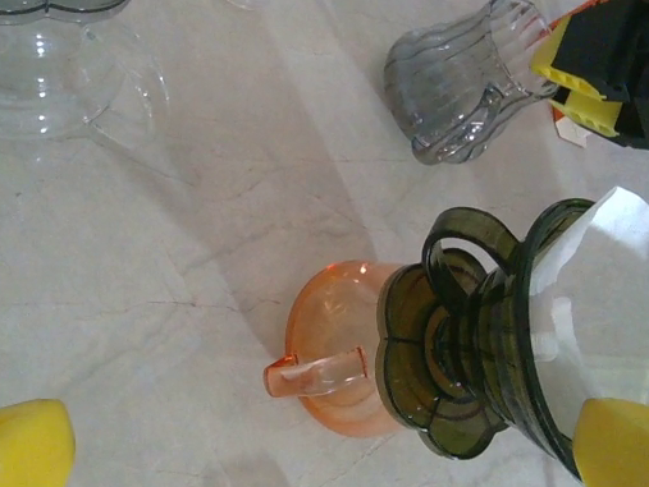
What's the as-the-crow-flies distance from the spot at (x=200, y=401) to the spot at (x=635, y=76) in cm? No need to be exact. Write numbers in words.
=> Thirty centimetres.
What's the as-the-crow-flies distance from the spot at (x=457, y=45) to the spot at (x=394, y=160) in cm? No need to be exact. Write numbers in words.
=> Nine centimetres.
What's the as-the-crow-flies distance from the spot at (x=361, y=435) to the spot at (x=499, y=81) in cm? No need to be exact. Write numbers in words.
=> Twenty-three centimetres.
how far away is the spot at (x=200, y=401) from the camera in this shot
[cm] No need to be exact. Write numbers in words.
=> Twenty-six centimetres.
How far is the spot at (x=394, y=160) from where the picture was taken in cm? No need to be exact. Write numbers in words.
=> Thirty-seven centimetres.
Which is farther away in this picture, the spot at (x=457, y=45) or the spot at (x=635, y=76)?
=> The spot at (x=457, y=45).
the depth at the spot at (x=458, y=129) in cm? No need to be exact. Write numbers in words.
=> Thirty-two centimetres.
From the camera, how far is the spot at (x=361, y=435) in cm? No need to be exact. Write numbers in words.
=> Thirty centimetres.
